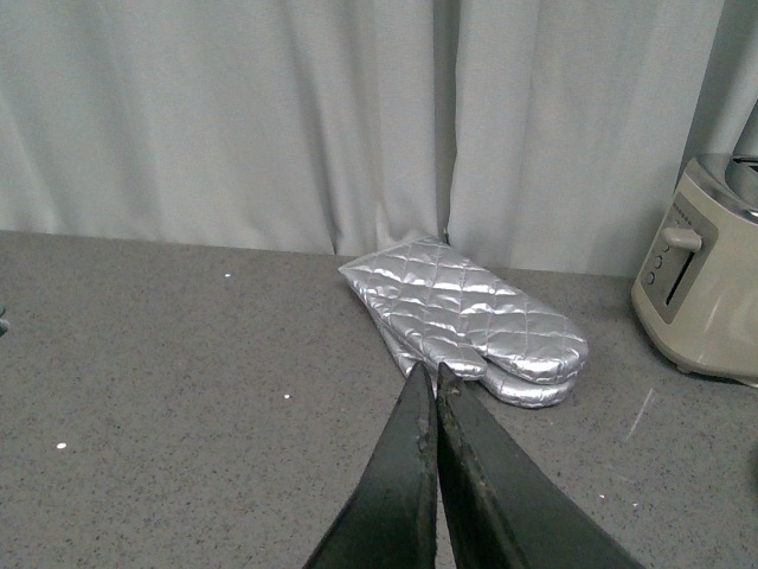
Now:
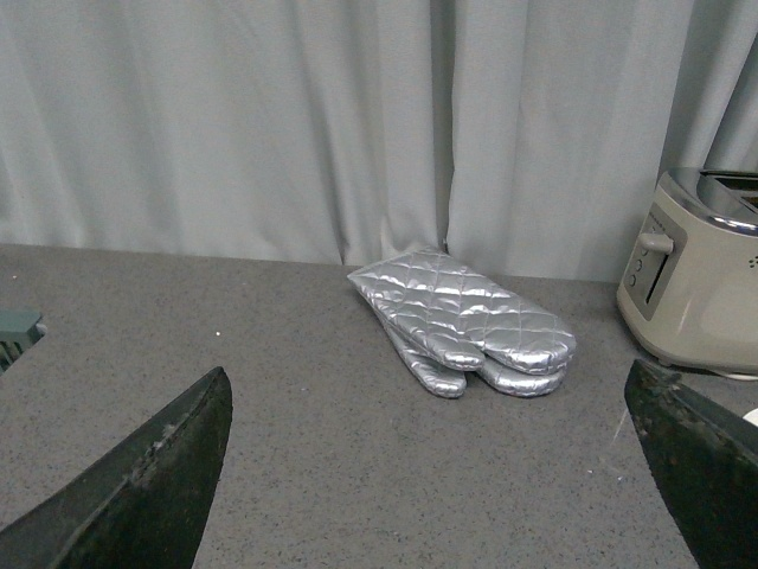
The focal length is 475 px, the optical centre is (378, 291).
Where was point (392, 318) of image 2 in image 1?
[386, 317]
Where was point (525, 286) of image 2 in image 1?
[531, 280]
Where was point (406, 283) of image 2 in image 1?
[403, 278]
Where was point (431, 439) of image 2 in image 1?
hidden
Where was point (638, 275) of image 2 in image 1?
[658, 273]
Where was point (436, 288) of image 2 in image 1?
[435, 283]
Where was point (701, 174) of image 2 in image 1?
[733, 161]
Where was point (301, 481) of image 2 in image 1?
[279, 506]
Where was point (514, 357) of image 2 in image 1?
[520, 365]
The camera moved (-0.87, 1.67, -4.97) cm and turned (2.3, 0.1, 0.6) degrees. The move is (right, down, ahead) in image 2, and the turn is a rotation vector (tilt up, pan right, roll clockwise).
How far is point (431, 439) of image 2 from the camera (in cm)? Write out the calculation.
In image 1: hidden, so can't triangulate
Depth by eye ≈ 44.3 cm
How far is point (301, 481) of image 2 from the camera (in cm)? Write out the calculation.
In image 1: (279, 506)
Lens distortion: small
Without the rotation = (279, 506) rotated by (-2.3, -0.1, -0.6) degrees = (279, 531)
Disparity in y = 531 - 481 = 50 px
Pixels from centre = 531 - 291 = 240 px
Depth = (focal length * move down - pixels from centre * move ahead) / disparity = (475 * 1.67 - 240 * (-4.97)) / 50 = (793.25 - (-1192.8)) / 50 = 1986.05 / 50 = 39.7 cm
